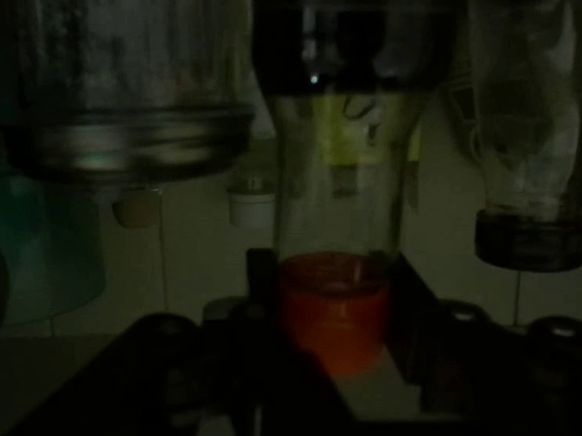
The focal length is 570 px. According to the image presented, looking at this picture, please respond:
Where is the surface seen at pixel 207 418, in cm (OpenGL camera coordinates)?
(-1.8, -4.3, -12.2)

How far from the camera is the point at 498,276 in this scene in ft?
1.37

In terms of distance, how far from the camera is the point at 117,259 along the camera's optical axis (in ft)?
1.27

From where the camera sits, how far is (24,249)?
0.704ft

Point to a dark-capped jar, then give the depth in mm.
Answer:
[529, 239], 234 mm

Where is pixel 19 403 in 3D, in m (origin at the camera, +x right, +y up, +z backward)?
(-0.178, -0.122, -0.355)

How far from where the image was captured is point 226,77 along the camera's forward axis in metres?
0.16

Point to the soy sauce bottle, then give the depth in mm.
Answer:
(350, 52), 123 mm

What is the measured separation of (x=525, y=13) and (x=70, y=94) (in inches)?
6.12

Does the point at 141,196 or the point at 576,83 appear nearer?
the point at 576,83

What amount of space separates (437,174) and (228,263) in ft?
0.50

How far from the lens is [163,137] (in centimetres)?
14.5

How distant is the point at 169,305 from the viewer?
15.80 inches

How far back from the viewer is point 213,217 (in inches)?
15.10

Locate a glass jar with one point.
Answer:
[127, 59]

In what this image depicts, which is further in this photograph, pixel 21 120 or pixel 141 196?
pixel 141 196

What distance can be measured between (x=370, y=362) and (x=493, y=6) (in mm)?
137

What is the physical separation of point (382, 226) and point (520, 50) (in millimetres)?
110

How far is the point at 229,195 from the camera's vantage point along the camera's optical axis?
337 mm

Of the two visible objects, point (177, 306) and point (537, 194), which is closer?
point (537, 194)
